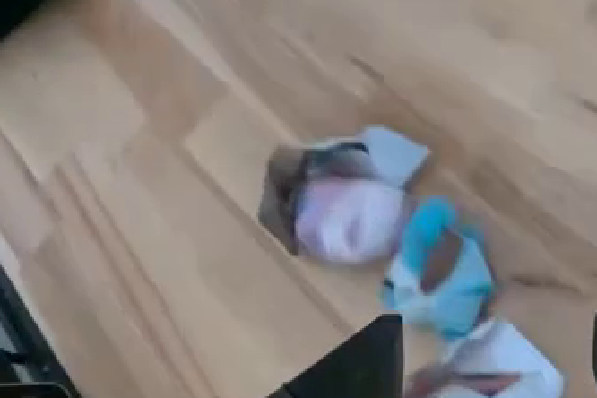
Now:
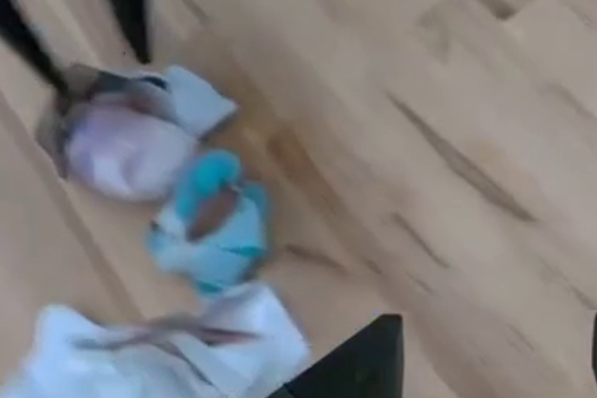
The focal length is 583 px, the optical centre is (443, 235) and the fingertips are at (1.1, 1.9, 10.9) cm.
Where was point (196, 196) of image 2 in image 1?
[422, 247]
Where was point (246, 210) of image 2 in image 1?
[469, 250]
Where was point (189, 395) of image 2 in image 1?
out of view
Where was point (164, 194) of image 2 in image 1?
[389, 251]
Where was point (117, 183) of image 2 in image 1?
[346, 251]
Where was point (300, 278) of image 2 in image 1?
[534, 307]
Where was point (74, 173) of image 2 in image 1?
[305, 248]
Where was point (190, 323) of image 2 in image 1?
[445, 372]
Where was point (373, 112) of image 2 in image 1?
[565, 120]
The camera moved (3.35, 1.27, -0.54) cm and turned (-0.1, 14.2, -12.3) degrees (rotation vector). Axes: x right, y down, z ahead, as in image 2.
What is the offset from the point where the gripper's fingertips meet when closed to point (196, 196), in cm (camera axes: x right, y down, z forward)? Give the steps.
In image 1: (422, 247)
Lens distortion: small
With the camera's turn undone = (422, 247) rotated by (0.1, -14.2, 12.3) degrees = (272, 226)
Parallax in x = 272 - 196 = 76 px
Pixels from centre = 272 - 443 = -171 px
Depth = (focal length · move right - pixels from centre · move ahead) / parallax = (583 · 3.35 - (-171) · (-0.54)) / 76 = (1953.05 - 92.34) / 76 = 1860.71 / 76 = 24.5 cm
Right of the camera = (x - centre x) · depth / focal length = (196 - 443) · 24.5 / 583 = -10.4 cm
Down from the camera = (y - centre y) · depth / focal length = (196 - 235) · 24.5 / 583 = -1.6 cm
From the fingertips = (right, down, depth) - fingertips = (-10.4, -1.6, 24.5) - (1.1, 1.9, 10.9) = (-11.5, -3.5, 13.6) cm
Between the fingers? no
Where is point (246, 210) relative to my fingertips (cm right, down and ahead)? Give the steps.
In image 1: (469, 250)
Lens distortion: small
With the camera's turn undone = (469, 250) rotated by (0.1, -14.2, 12.3) degrees = (320, 239)
Parallax in x = 320 - 246 = 74 px
Pixels from centre = 320 - 443 = -123 px
Depth = (focal length · move right - pixels from centre · move ahead) / parallax = (583 · 3.35 - (-123) · (-0.54)) / 74 = (1953.05 - 66.42) / 74 = 1886.63 / 74 = 25.5 cm
Right of the camera = (x - centre x) · depth / focal length = (246 - 443) · 25.5 / 583 = -8.6 cm
Down from the camera = (y - centre y) · depth / focal length = (210 - 235) · 25.5 / 583 = -1.1 cm
From the fingertips = (right, down, depth) - fingertips = (-8.6, -1.1, 25.5) - (1.1, 1.9, 10.9) = (-9.7, -3.0, 14.6) cm
Between the fingers? no
